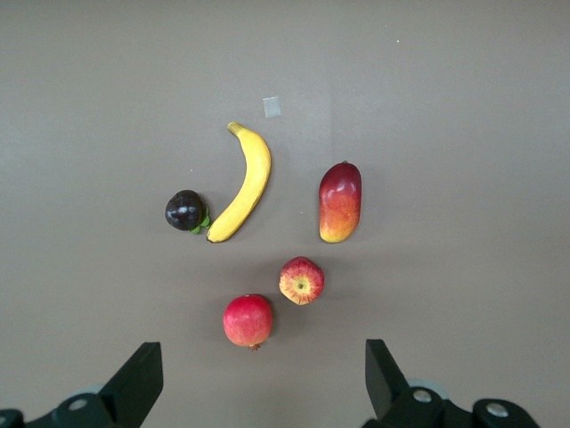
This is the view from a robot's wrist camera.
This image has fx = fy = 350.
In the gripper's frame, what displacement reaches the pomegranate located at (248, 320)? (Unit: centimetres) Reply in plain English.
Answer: Using the gripper's own axes, the move from the fingertips to the pomegranate located at (248, 320) is 5.0cm left, 12.1cm down and 34.2cm forward.
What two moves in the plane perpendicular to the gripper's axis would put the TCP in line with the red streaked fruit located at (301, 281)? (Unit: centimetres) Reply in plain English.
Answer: To line the gripper up with the red streaked fruit located at (301, 281) in its own frame, it should move 3.0cm right and 6.1cm down.
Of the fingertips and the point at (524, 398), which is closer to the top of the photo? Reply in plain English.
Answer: The fingertips are nearer the top of the photo than the point at (524, 398).
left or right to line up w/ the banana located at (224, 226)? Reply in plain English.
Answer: Left, no doubt.
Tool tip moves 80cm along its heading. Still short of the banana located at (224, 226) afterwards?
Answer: No.
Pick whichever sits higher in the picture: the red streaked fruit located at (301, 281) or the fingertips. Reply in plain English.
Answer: The red streaked fruit located at (301, 281) is higher in the picture.
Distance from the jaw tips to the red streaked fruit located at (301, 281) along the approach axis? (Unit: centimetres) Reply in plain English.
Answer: 34.2cm.
